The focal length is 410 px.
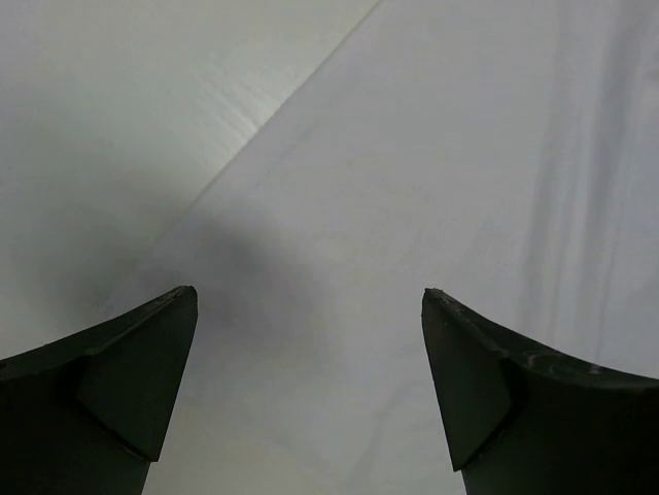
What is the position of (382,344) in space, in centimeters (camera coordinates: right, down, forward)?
(4.3, 6.7, 28.9)

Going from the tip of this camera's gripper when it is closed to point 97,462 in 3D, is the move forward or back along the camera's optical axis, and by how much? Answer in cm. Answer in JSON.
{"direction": "back", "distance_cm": 6.3}

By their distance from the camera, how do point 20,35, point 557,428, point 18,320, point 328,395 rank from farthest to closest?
1. point 328,395
2. point 18,320
3. point 20,35
4. point 557,428

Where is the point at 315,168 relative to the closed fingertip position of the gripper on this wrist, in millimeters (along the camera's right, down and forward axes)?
(1, -69, 106)

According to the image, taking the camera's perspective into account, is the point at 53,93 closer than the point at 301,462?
Yes

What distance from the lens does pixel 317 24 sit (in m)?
0.24

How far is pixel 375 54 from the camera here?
252mm

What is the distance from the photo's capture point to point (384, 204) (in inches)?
10.64

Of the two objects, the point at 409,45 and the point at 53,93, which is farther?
the point at 409,45

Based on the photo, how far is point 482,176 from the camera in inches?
11.13

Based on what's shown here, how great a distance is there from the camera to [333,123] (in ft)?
0.83

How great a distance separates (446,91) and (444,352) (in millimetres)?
203

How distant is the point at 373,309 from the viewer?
282 mm

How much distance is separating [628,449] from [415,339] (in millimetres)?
246

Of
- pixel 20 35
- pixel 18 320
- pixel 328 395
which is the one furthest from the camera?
pixel 328 395

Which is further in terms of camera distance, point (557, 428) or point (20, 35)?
point (20, 35)

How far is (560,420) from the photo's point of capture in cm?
6.1

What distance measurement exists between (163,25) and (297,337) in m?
0.20

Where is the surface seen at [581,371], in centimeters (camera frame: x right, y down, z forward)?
(4.8, 2.2, 7.3)

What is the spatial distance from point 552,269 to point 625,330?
0.10 meters

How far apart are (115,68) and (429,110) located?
7.52 inches

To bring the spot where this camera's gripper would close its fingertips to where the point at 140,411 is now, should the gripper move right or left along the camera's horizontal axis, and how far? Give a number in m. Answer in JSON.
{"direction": "left", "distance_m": 0.042}

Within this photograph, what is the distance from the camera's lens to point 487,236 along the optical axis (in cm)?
29.2

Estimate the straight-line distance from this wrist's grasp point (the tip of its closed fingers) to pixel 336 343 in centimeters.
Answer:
14.0

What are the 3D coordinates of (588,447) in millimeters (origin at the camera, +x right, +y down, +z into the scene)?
(39, 28, 58)

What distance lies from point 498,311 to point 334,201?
15.5 cm

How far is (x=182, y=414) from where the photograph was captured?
0.27 meters
